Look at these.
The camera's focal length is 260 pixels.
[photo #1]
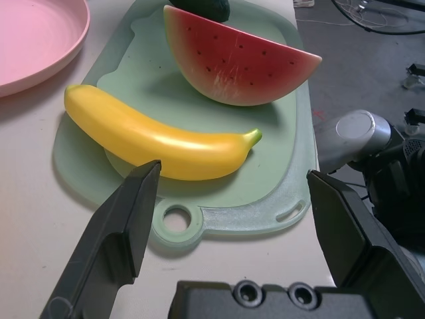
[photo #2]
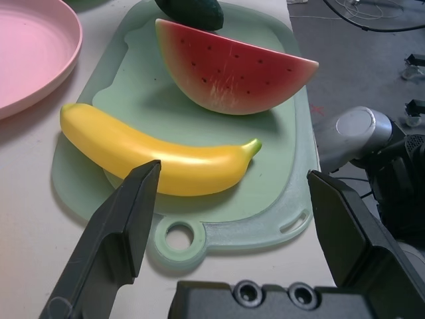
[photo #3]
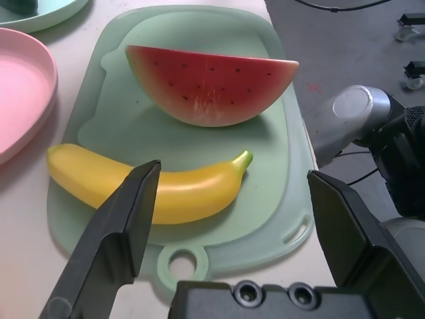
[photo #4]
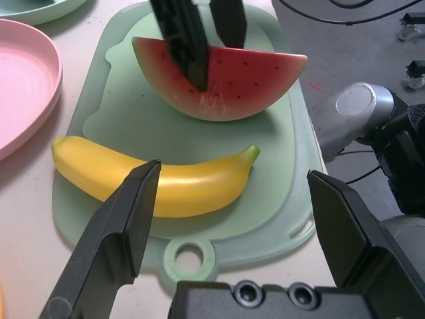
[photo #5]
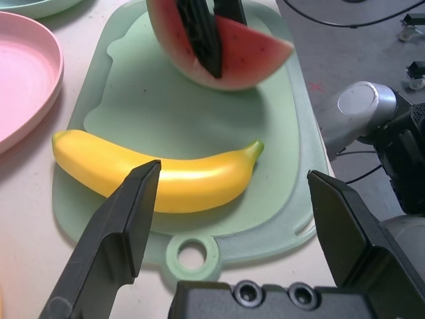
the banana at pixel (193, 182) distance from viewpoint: 16.7 cm.
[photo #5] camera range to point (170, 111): 23.8 cm.
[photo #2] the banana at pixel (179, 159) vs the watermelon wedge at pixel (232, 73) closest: The banana.
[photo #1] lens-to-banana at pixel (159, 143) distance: 17.4 cm.
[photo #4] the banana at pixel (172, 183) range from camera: 17.0 cm.
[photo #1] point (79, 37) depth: 25.0 cm.
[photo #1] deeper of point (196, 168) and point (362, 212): Point (196, 168).
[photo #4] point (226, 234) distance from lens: 18.2 cm.
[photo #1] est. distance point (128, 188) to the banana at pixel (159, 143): 8.0 cm.
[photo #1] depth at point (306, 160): 22.6 cm.
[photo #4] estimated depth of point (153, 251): 17.9 cm.
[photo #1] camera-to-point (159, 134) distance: 17.6 cm.
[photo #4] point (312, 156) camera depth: 22.1 cm.
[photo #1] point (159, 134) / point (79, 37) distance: 15.5 cm.
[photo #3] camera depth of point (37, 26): 29.5 cm.
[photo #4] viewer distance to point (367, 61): 136.4 cm.
